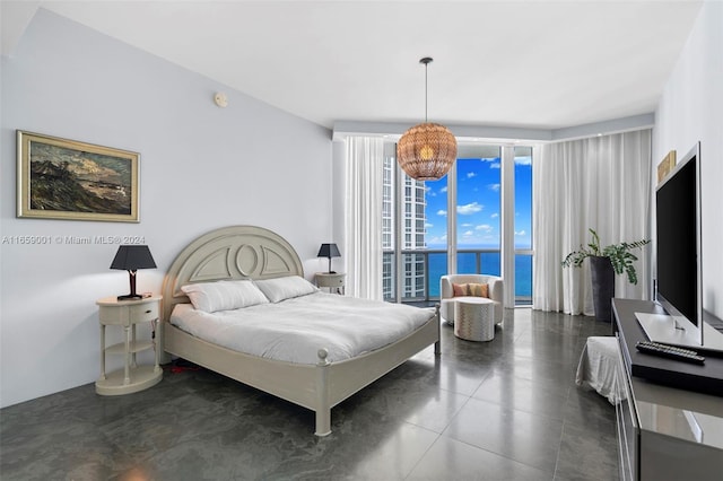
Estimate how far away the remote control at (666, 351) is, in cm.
131.9
